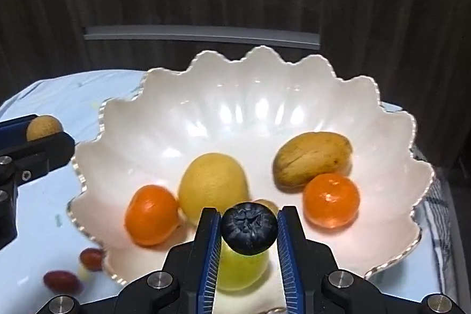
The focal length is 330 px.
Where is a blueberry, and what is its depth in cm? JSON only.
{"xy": [247, 226], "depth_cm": 11.6}
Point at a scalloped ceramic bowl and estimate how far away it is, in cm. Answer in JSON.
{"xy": [241, 108], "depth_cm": 35.9}
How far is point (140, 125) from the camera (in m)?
0.314
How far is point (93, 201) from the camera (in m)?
0.228
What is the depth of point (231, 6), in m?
0.652
